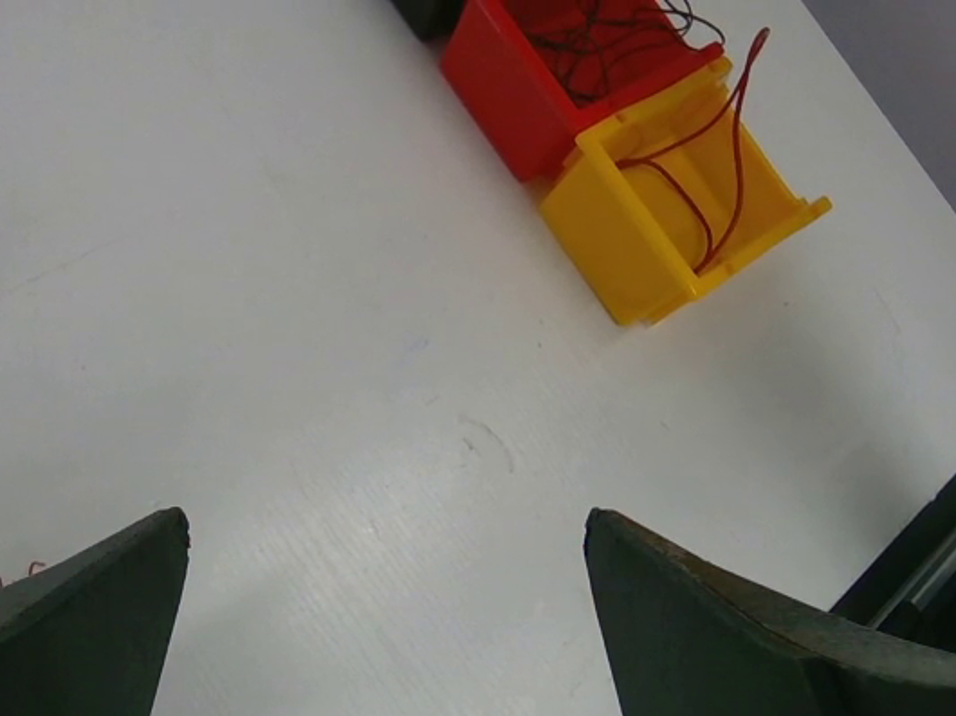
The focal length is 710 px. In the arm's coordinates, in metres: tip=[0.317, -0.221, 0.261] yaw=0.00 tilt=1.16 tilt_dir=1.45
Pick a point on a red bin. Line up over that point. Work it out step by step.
Red bin: at (502, 71)
Going straight down, the gripper lands at: (265, 587)
Gap right in the image ≈ 0.123 m
Gap up in the image ≈ 0.308 m
Image right, in the arm's axes = (cos(yaw), sin(yaw)) = (cos(0.00), sin(0.00)) = (1.000, 0.000)
Image up, in the arm's axes = (-sin(yaw), cos(yaw)) = (0.000, 1.000)
Move = gap right × image right + gap up × image up = 0.123 × (1.000, 0.000) + 0.308 × (0.000, 1.000) = (0.123, 0.308) m
New position = tip + move = (0.317, -0.221) + (0.123, 0.308) = (0.440, 0.087) m
Distance to move = √(0.123² + 0.308²) = 0.332 m
Lined up already (within 0.02 m)? 0.332 ≥ 0.02, so no
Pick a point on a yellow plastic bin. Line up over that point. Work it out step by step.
Yellow plastic bin: at (623, 224)
Going straight down, the gripper lands at: (265, 587)
Gap right in the image ≈ 0.192 m
Gap up in the image ≈ 0.209 m
Image right, in the arm's axes = (cos(yaw), sin(yaw)) = (cos(0.00), sin(0.00)) = (1.000, 0.000)
Image up, in the arm's axes = (-sin(yaw), cos(yaw)) = (0.000, 1.000)
Move = gap right × image right + gap up × image up = 0.192 × (1.000, 0.000) + 0.209 × (0.000, 1.000) = (0.192, 0.209) m
New position = tip + move = (0.317, -0.221) + (0.192, 0.209) = (0.509, -0.012) m
Distance to move = √(0.192² + 0.209²) = 0.284 m
Lined up already (within 0.02 m)? 0.284 ≥ 0.02, so no
